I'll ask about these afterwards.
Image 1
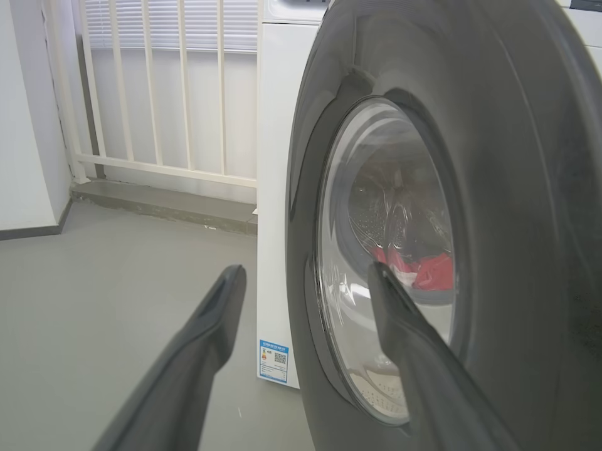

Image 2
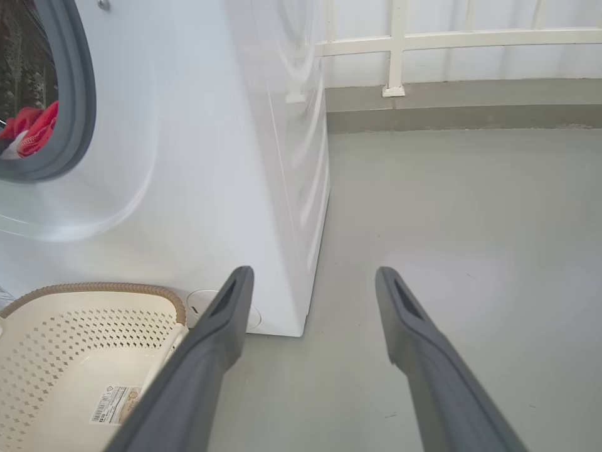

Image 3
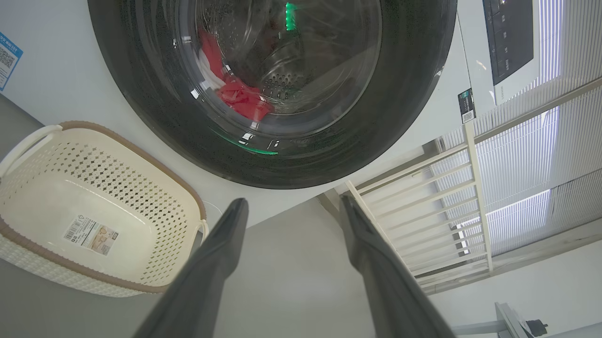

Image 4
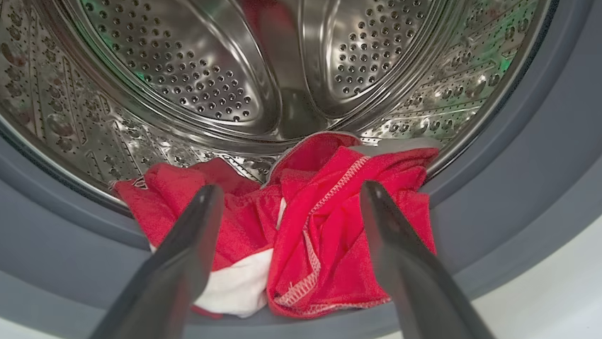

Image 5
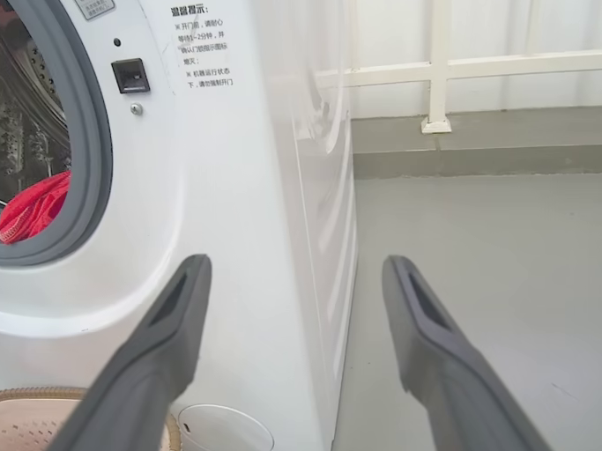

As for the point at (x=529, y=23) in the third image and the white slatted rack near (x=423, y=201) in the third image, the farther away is the white slatted rack near (x=423, y=201) in the third image.
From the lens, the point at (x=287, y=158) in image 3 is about 17.1 inches away.
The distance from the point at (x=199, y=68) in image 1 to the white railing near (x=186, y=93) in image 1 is 5.2 inches.
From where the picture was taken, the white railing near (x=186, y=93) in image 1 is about 56.7 inches away.
